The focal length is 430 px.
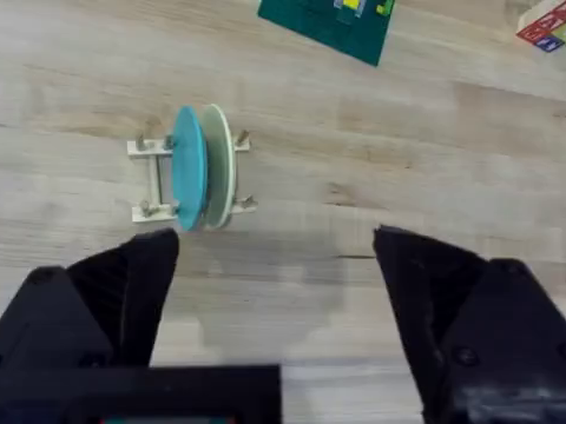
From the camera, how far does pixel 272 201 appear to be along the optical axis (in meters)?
0.480

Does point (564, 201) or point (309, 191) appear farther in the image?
point (564, 201)

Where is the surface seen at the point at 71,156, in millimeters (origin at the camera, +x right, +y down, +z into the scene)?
(-213, -56, 428)

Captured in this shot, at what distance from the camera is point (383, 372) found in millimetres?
492

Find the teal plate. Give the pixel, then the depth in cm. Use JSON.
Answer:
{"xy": [188, 167], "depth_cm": 38.0}

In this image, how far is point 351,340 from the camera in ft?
1.594

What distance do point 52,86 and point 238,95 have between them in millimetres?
192

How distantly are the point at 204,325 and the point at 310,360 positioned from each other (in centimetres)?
12.2

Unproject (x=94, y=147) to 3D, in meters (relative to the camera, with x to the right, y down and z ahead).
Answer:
(-0.192, -0.066, 0.435)

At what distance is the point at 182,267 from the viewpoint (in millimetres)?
445

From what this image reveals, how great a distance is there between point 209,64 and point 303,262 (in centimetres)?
24.5

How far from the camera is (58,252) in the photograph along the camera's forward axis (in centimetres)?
41.5

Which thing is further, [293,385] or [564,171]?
[564,171]

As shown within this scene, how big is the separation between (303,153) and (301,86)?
81 mm

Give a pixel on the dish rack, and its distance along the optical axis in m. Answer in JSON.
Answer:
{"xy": [156, 180], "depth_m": 0.438}

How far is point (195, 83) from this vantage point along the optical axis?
1.548ft

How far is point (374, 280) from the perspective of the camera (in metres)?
0.502

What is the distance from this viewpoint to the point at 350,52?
52.9 centimetres
